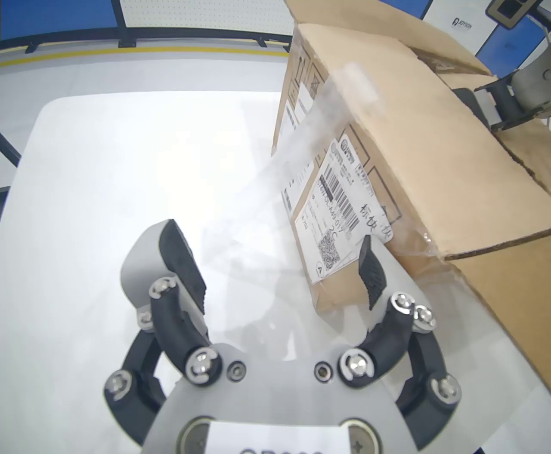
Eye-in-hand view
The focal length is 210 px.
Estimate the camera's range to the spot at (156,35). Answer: 1650 millimeters
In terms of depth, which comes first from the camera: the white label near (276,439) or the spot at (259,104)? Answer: the white label near (276,439)
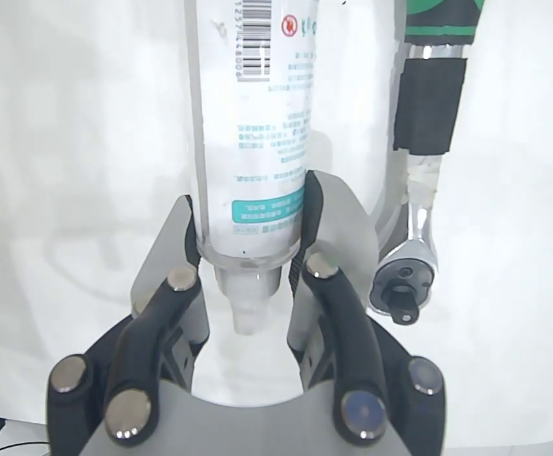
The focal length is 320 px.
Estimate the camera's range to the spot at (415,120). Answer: 109 millimeters
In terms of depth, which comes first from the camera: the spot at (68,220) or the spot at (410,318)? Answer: the spot at (410,318)
